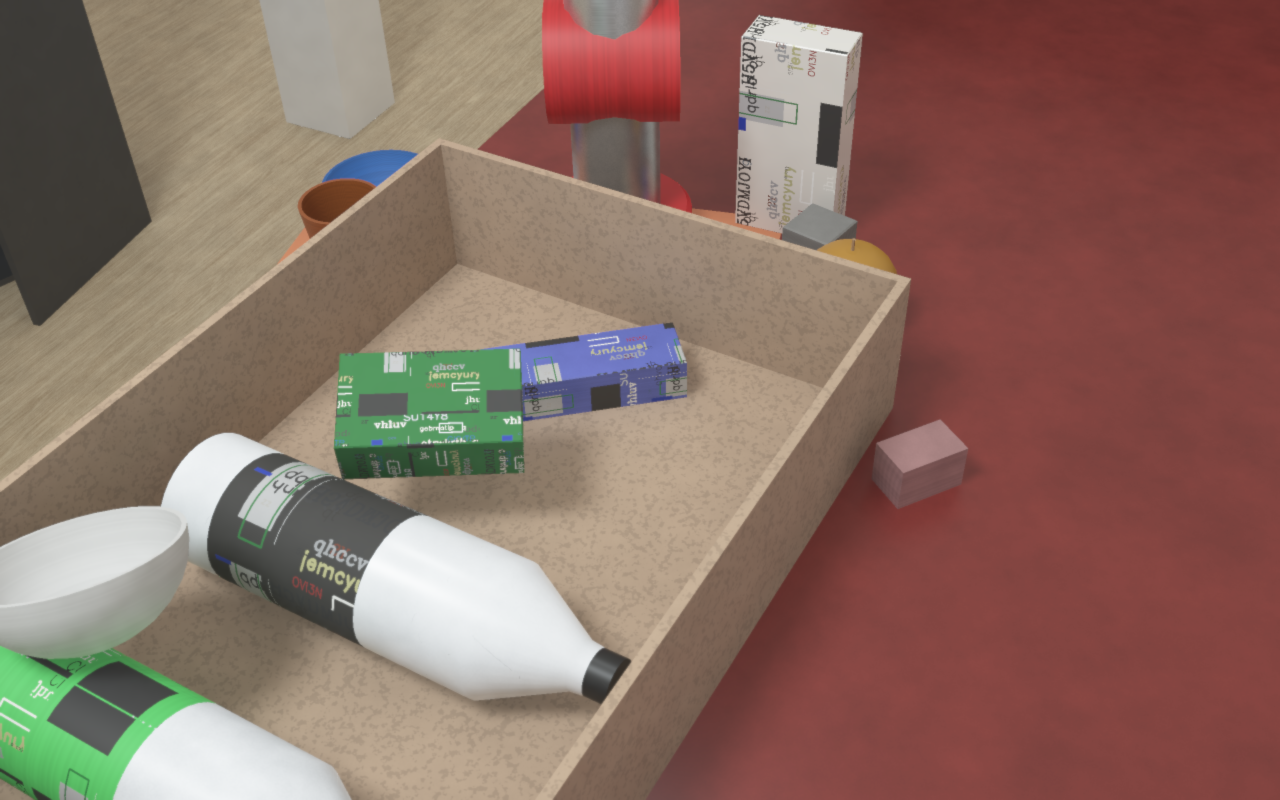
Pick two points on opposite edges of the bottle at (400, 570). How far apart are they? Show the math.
True span ≈ 8.4 cm
Edge pixels: (364, 646), (427, 516)
Span in the image = √((427 - 364)² + (646 - 516)²) = 144 px
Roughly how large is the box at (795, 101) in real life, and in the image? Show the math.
True span ≈ 17.5 cm
Edge pixels: (783, 226), (803, 23)
Span in the image = √((803 - 783)² + (226 - 23)²) = 204 px
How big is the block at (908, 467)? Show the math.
True span ≈ 6.6 cm
Edge pixels: (874, 481), (964, 446)
Span in the image = √((964 - 874)² + (481 - 446)²) = 97 px
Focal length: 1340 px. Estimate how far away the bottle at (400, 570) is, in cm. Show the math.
Depth = focal length × true span / span in the image = 1340 × 8.4 / 144 = 78.2 cm
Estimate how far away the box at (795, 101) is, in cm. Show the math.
Depth = focal length × true span / span in the image = 1340 × 17.5 / 204 = 115.0 cm
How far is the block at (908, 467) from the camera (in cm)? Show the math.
Depth = focal length × true span / span in the image = 1340 × 6.6 / 97 = 91.2 cm
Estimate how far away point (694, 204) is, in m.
1.214
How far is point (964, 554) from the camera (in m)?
0.896
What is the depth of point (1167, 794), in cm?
76.0
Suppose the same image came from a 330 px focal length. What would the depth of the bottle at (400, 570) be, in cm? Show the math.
Depth = focal length × true span / span in the image = 330 × 8.4 / 144 = 19.2 cm
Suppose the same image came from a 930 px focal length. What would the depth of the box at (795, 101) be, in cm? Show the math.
Depth = focal length × true span / span in the image = 930 × 17.5 / 204 = 79.8 cm
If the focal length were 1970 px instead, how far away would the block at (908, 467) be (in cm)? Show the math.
Depth = focal length × true span / span in the image = 1970 × 6.6 / 97 = 134.0 cm
